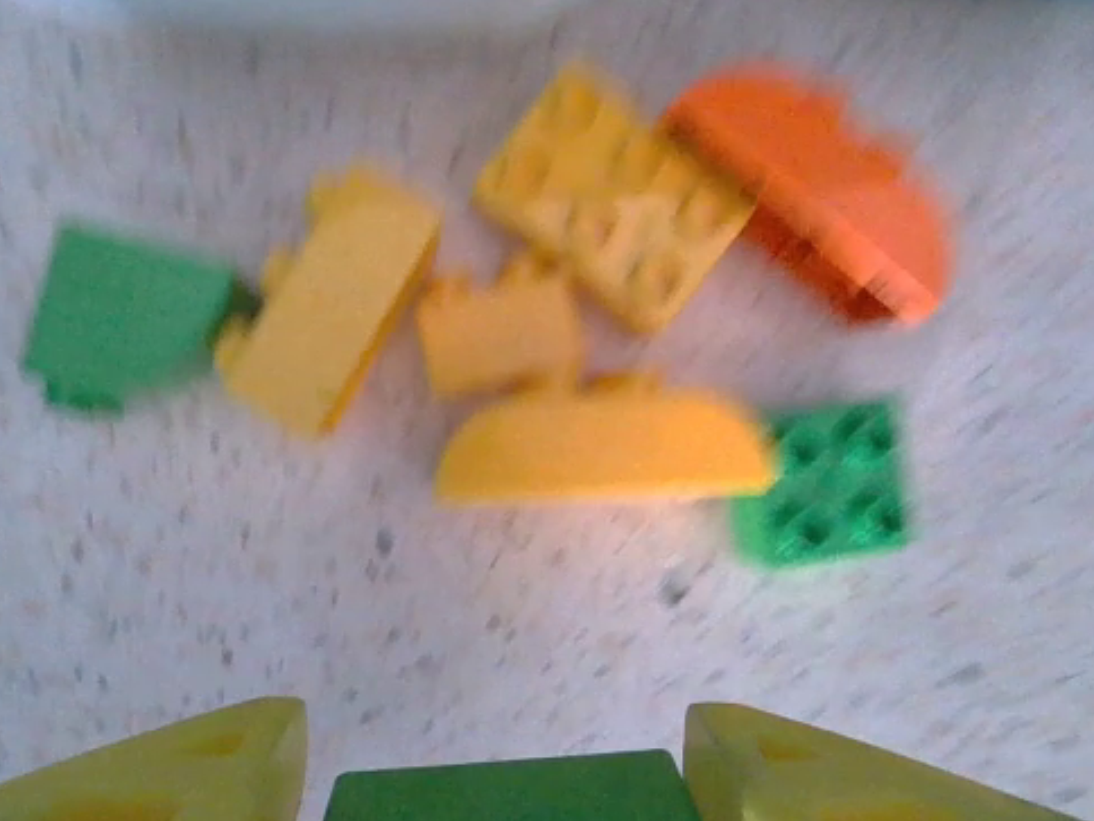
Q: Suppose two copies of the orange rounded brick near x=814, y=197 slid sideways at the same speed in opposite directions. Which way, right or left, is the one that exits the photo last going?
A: Left
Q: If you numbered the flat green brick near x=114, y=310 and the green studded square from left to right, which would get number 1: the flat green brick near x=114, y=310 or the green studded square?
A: The flat green brick
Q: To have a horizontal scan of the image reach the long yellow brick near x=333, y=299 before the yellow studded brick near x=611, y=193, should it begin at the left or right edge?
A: Left
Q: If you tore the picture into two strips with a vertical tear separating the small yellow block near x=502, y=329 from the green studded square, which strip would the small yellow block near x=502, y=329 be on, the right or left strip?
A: Left
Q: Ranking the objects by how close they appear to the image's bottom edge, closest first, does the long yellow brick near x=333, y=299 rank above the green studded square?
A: No
